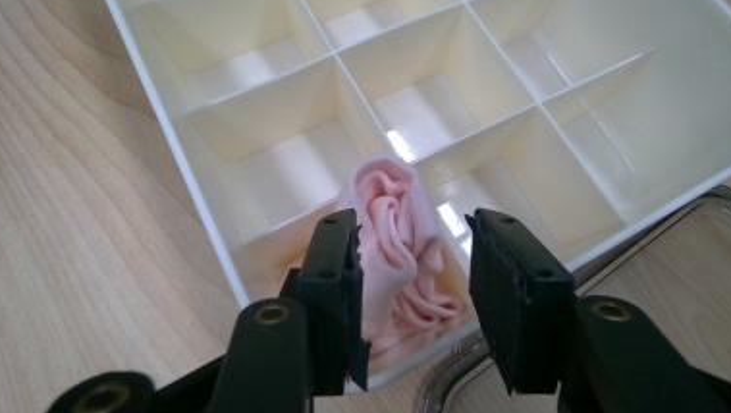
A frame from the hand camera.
Report the depth value at the white plastic divided tray located at 191,188.
(1) 4.8 inches (2) 2.3 inches (3) 3.3 inches (4) 1.6 inches
Answer: (1) 4.8 inches
Say the depth of the spot at 487,80.
(1) 15.9 inches (2) 67.0 inches (3) 7.7 inches (4) 32.6 inches
Answer: (3) 7.7 inches
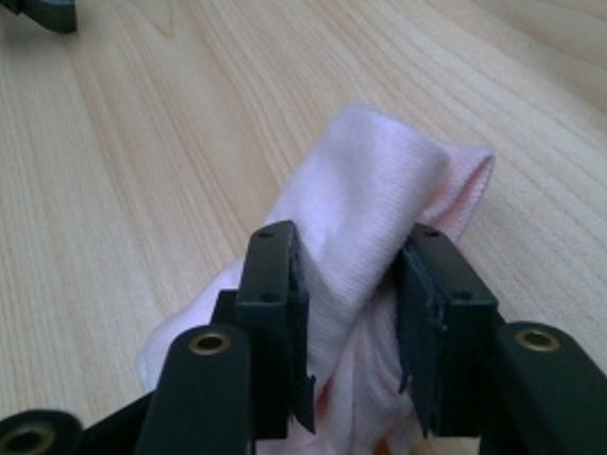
Report the depth value at the pink cloth located at 369,194.
(1) 12.4 inches (2) 3.6 inches (3) 6.7 inches
Answer: (2) 3.6 inches
Say the depth of the spot at 128,194.
(1) 13.5 inches (2) 6.5 inches
Answer: (2) 6.5 inches
